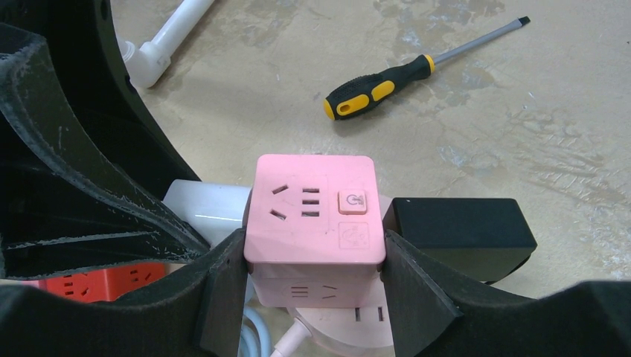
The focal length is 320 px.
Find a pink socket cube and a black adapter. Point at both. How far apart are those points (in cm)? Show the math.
Pink socket cube: pixel (314, 234), depth ~ 13.5 cm
Black adapter: pixel (472, 232), depth ~ 15.4 cm
Offset in the image plane ~ 7.5 cm
Depth offset = 15.4 - 13.5 = 1.9 cm
Distance = sqrt(offset in the image plane**2 + depth offset**2) = sqrt(7.5**2 + 1.9**2) = 7.7 cm
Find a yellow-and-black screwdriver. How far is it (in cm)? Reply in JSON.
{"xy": [360, 94], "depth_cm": 27.1}
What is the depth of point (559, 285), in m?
0.21
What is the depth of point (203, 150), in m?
0.33
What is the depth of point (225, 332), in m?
0.10
